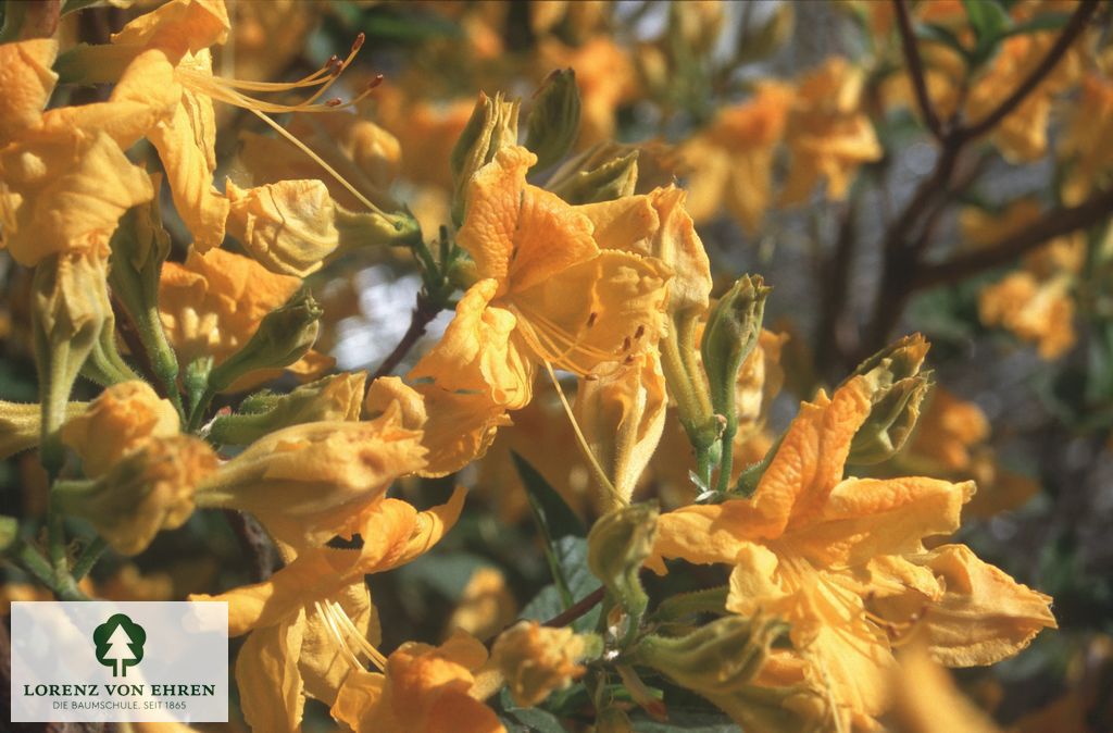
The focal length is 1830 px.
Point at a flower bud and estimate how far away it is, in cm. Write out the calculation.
Pixel: (315, 474)
Opposite edges: (199, 504), (424, 448)
Size in the image = √((424 - 199)² + (504 - 448)²) = 232 px
Physical size ≈ 3.4 cm
Distance = focal length × physical size / size in the image = 1830 × 3.4 / 232 = 26.8 cm
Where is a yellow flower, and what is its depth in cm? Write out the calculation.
Pixel: (854, 560)
Opposite edges: (685, 507), (1015, 650)
Size in the image = √((1015 - 685)² + (650 - 507)²) = 360 px
Physical size ≈ 5.7 cm
Distance = focal length × physical size / size in the image = 1830 × 5.7 / 360 = 29.0 cm
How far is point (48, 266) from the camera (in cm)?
27.3
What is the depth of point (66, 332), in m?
0.273
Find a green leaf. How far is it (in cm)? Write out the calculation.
Pixel: (574, 585)
Opposite edges: (548, 620), (582, 537)
Size in the image = √((582 - 548)² + (620 - 537)²) = 90 px
Physical size ≈ 1.7 cm
Distance = focal length × physical size / size in the image = 1830 × 1.7 / 90 = 34.6 cm
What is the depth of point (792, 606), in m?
0.281
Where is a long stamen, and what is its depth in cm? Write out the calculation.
Pixel: (584, 440)
Opposite edges: (542, 359), (622, 506)
Size in the image = √((622 - 542)² + (506 - 359)²) = 167 px
Physical size ≈ 2.8 cm
Distance = focal length × physical size / size in the image = 1830 × 2.8 / 167 = 30.7 cm
